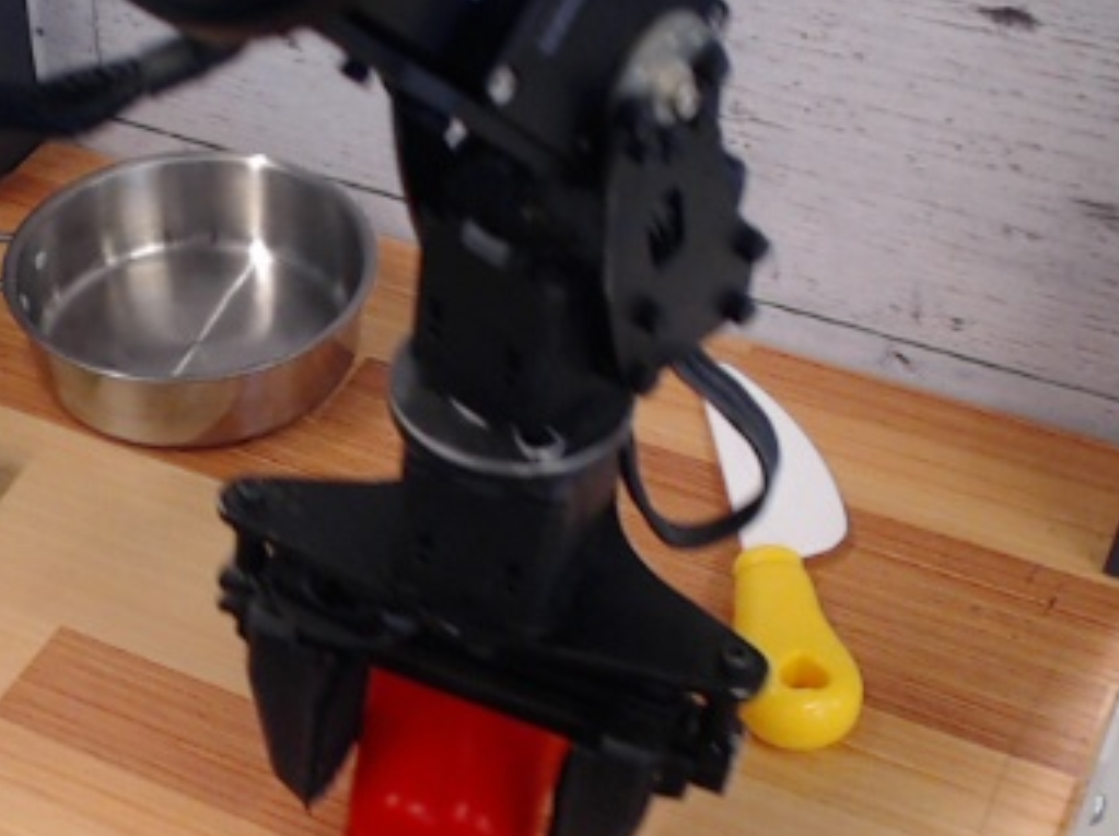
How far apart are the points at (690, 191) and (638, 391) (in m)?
0.04
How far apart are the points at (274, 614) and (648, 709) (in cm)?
7.0
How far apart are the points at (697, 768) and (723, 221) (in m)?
0.11
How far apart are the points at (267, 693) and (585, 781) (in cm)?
6.3
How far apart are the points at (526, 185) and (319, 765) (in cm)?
13.8
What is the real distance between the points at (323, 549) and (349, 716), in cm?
5.8
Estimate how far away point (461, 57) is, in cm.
24.2
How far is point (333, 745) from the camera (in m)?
0.40
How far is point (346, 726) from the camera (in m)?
0.40
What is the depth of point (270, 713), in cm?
38.1
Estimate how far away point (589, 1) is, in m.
0.24
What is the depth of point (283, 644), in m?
0.37
